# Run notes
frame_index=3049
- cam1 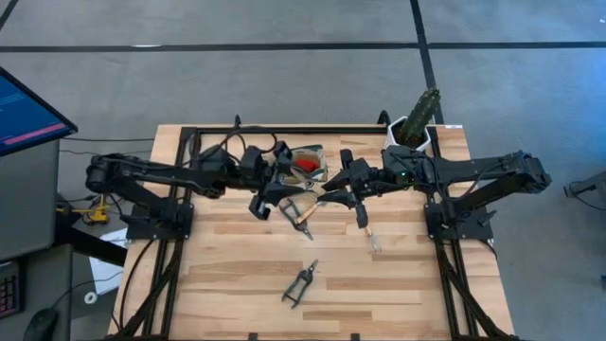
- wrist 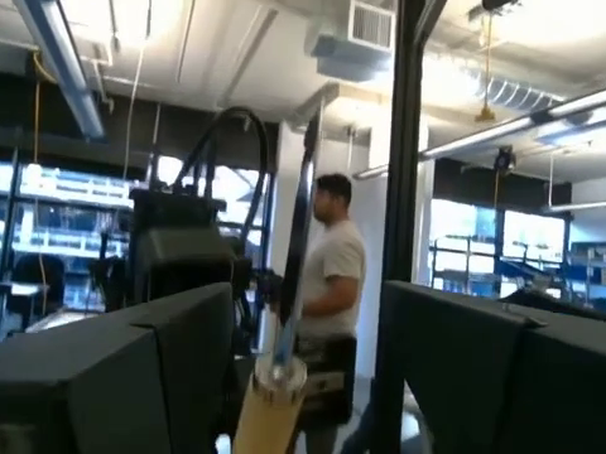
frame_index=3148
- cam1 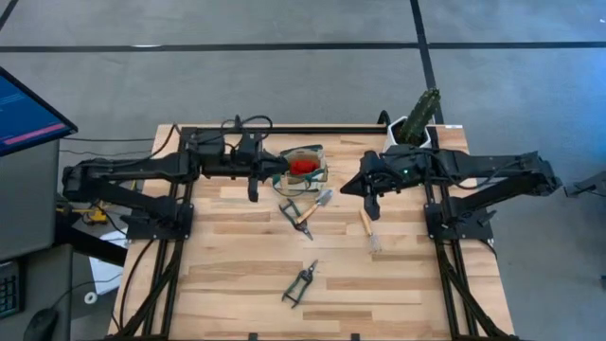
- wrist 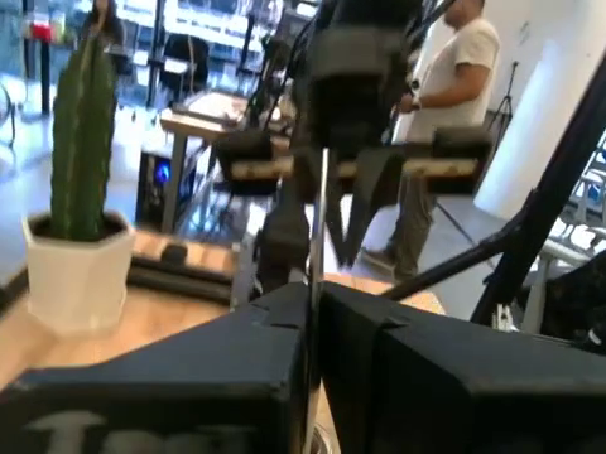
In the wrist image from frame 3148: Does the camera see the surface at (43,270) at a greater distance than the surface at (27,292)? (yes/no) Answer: no
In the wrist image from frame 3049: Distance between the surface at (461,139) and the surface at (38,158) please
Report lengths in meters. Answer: about 4.12 m
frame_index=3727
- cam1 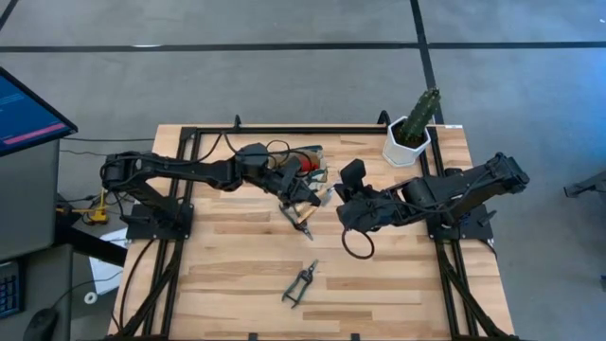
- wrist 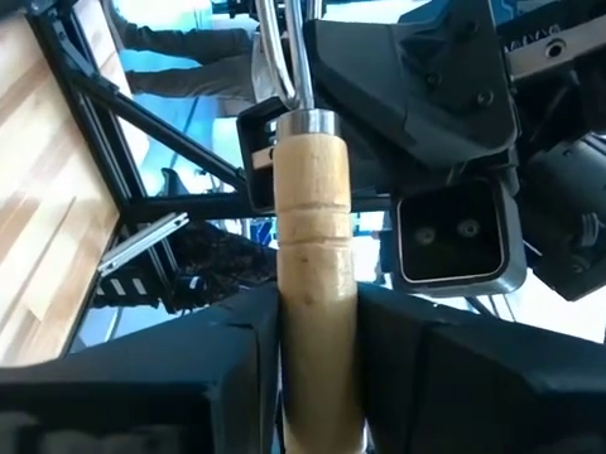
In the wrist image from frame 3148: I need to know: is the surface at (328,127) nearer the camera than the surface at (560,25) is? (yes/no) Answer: yes
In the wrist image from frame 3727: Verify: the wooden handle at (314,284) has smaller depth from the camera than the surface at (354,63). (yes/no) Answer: yes
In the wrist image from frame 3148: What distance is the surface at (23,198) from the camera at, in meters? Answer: about 2.51 m
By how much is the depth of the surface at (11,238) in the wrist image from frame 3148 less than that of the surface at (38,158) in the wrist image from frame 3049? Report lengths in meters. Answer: 1.96 m
